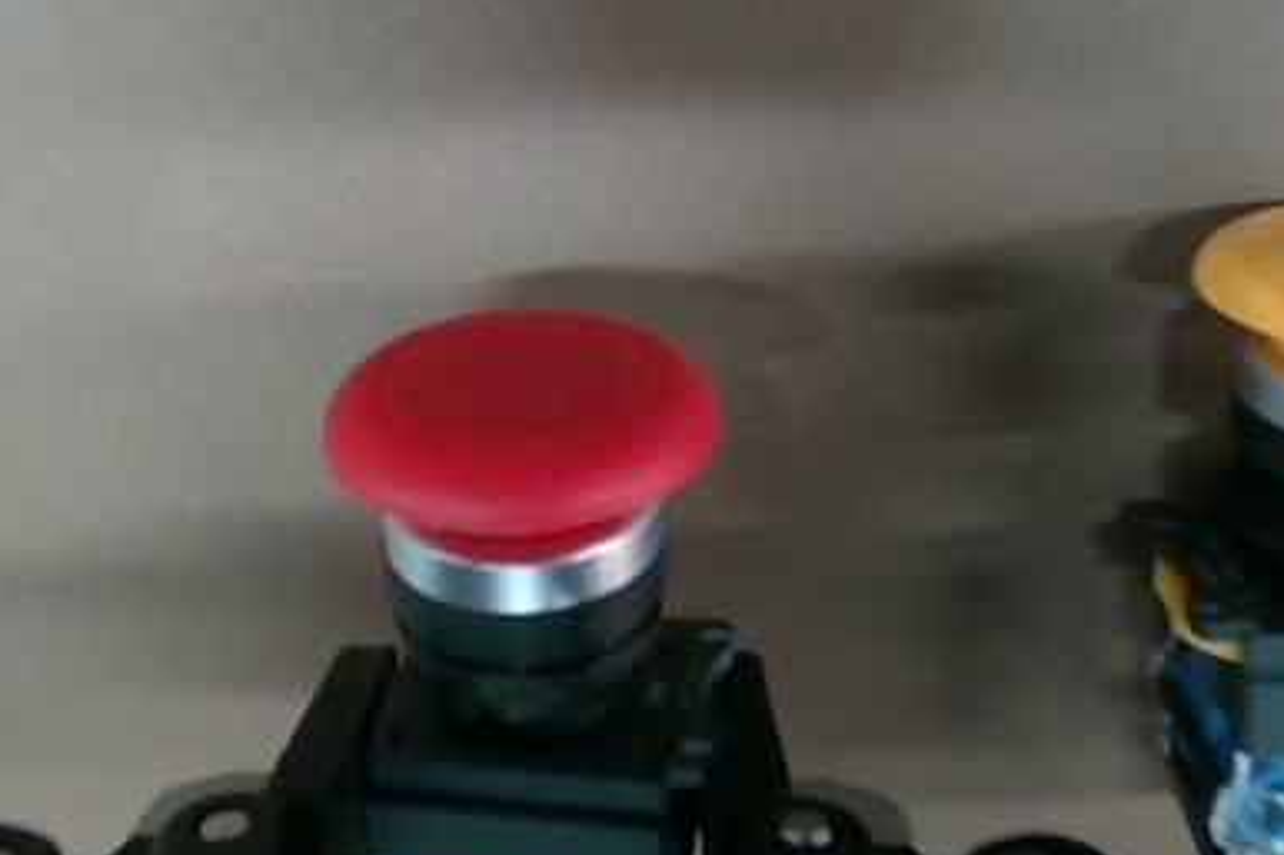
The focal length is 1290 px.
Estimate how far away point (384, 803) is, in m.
0.130
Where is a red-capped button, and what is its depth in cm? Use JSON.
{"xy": [503, 430], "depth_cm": 12.3}
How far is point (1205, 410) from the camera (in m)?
0.155
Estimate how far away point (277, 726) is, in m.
0.183
